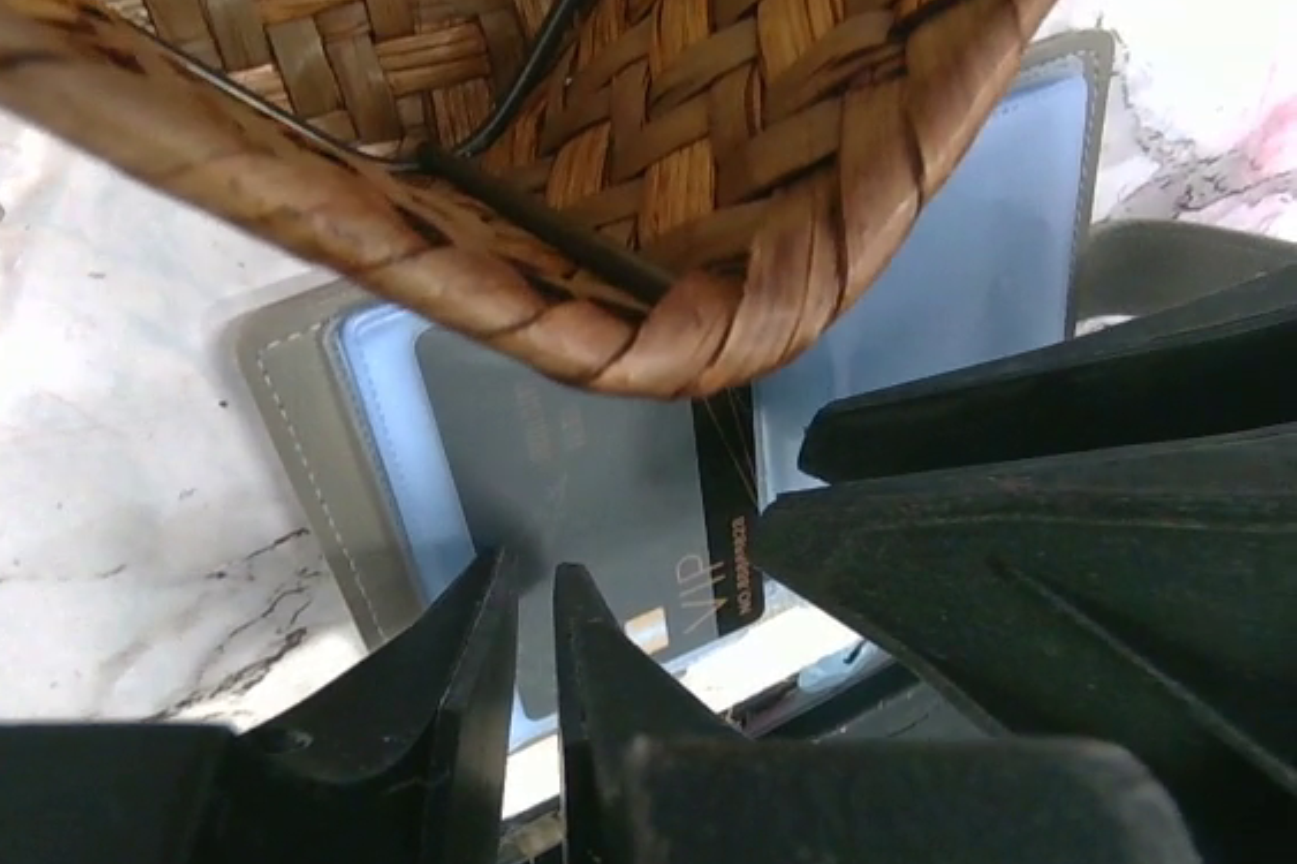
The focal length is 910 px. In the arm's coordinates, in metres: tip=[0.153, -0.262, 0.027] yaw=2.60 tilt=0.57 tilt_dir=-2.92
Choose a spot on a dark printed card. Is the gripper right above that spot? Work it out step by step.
Dark printed card: at (634, 489)
Going straight down, the gripper lands at: (513, 566)
Error right in the picture: about 0.022 m
Error up in the picture: about 0.010 m
Picture right, in the arm's axes = (cos(yaw), sin(yaw)) = (cos(2.60), sin(2.60)) = (-0.857, 0.516)
Picture up, in the arm's axes = (-sin(yaw), cos(yaw)) = (-0.516, -0.857)
Move = error right * picture right + error up * picture up = 0.022 * (-0.857, 0.516) + 0.010 * (-0.516, -0.857) = (-0.024, 0.003) m
Goal = tip + move = (0.153, -0.262) + (-0.024, 0.003) = (0.129, -0.259) m
Distance to move = sqrt((-0.024)^2 + 0.003^2) = 0.024 m
Lined up (within 0.02 m)? 0.024 >= 0.02, so no
